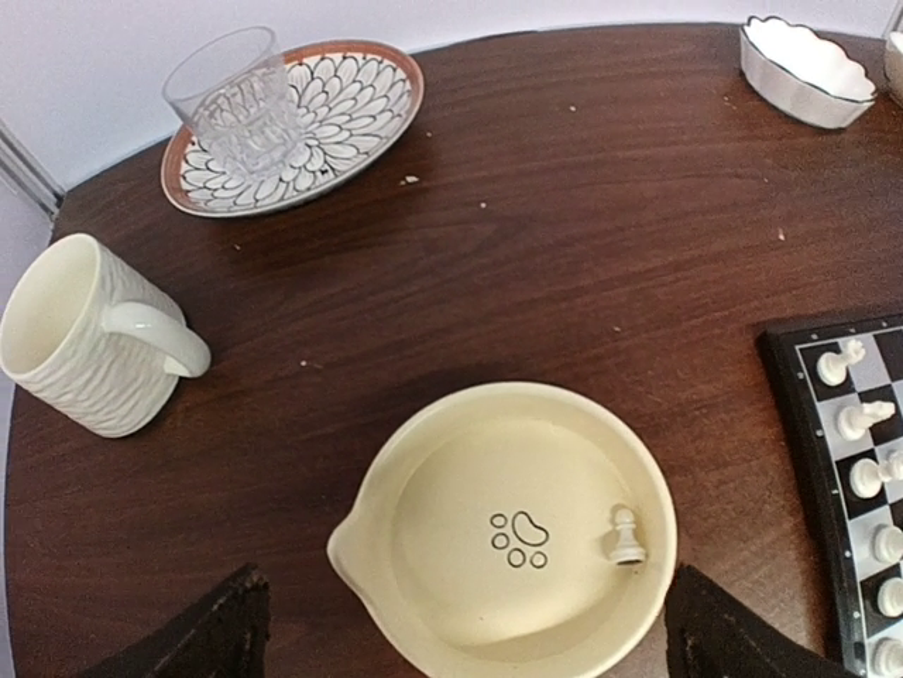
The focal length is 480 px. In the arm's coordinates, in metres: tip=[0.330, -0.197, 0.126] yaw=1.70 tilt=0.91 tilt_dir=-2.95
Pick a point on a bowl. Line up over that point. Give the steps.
Bowl: pixel (474, 543)
Going straight down, the gripper lands at: (488, 590)
Offset right in the image ~ -0.005 m
Offset up in the image ~ 0.022 m
Image right, in the arm's axes = (cos(yaw), sin(yaw)) = (cos(1.70), sin(1.70)) = (-0.129, 0.992)
Image up, in the arm's axes = (-sin(yaw), cos(yaw)) = (-0.992, -0.129)
Move = offset right * image right + offset up * image up = -0.005 * (-0.129, 0.992) + 0.022 * (-0.992, -0.129) = (-0.021, -0.008) m
Goal = tip + move = (0.330, -0.197) + (-0.021, -0.008) = (0.309, -0.205) m
Length of the move = sqrt((-0.021)**2 + (-0.008)**2) = 0.022 m
Lined up before moving (within 0.02 m)? 0.022 >= 0.02, so no
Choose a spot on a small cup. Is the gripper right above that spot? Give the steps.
Small cup: pixel (227, 91)
Going straight down, the gripper lands at: (488, 590)
Offset right in the image ~ -0.151 m
Offset up in the image ~ 0.258 m
Image right, in the arm's axes = (cos(yaw), sin(yaw)) = (cos(1.70), sin(1.70)) = (-0.129, 0.992)
Image up, in the arm's axes = (-sin(yaw), cos(yaw)) = (-0.992, -0.129)
Move = offset right * image right + offset up * image up = -0.151 * (-0.129, 0.992) + 0.258 * (-0.992, -0.129) = (-0.236, -0.183) m
Goal = tip + move = (0.330, -0.197) + (-0.236, -0.183) = (0.094, -0.380) m
Length of the move = sqrt((-0.236)**2 + (-0.183)**2) = 0.299 m
Lined up (within 0.02 m)? 0.299 >= 0.02, so no
